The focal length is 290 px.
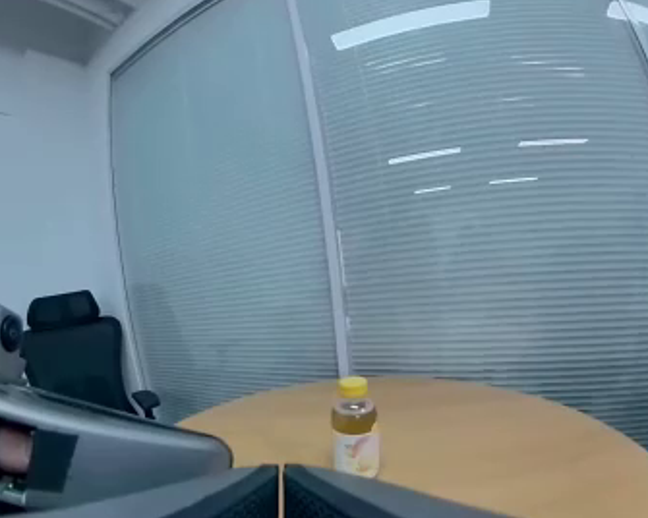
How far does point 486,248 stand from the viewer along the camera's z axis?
781 millimetres

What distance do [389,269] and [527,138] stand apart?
54.0cm

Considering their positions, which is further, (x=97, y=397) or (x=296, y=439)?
(x=97, y=397)

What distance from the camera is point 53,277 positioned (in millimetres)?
1099

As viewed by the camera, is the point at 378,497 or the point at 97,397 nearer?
the point at 378,497

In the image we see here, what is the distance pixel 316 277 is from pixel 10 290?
1406 millimetres

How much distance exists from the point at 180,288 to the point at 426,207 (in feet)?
3.190

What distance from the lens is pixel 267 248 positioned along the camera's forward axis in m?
0.999

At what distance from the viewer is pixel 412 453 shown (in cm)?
44.2

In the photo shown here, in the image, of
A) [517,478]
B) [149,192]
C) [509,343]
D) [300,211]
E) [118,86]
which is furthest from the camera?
[118,86]

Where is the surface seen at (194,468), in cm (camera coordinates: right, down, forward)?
(-4.8, 7.8, 8.5)

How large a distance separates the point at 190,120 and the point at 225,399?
117.5 centimetres

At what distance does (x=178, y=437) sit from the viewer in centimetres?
8.6

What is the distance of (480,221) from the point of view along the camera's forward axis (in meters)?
0.787

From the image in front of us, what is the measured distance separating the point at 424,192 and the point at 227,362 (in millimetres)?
915

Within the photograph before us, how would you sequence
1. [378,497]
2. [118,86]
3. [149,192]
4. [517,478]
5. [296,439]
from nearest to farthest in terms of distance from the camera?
1. [378,497]
2. [517,478]
3. [296,439]
4. [149,192]
5. [118,86]

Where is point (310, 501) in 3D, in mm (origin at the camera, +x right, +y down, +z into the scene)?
(-2, 73, 70)

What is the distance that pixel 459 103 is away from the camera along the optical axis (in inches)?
31.63

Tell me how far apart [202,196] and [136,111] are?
0.681m

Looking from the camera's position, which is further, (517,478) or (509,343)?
(509,343)

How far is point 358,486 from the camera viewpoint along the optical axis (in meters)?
0.075

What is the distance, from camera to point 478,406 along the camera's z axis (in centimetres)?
58.9

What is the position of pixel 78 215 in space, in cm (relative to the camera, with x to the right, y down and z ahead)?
(-130.0, -29.5, 127.4)
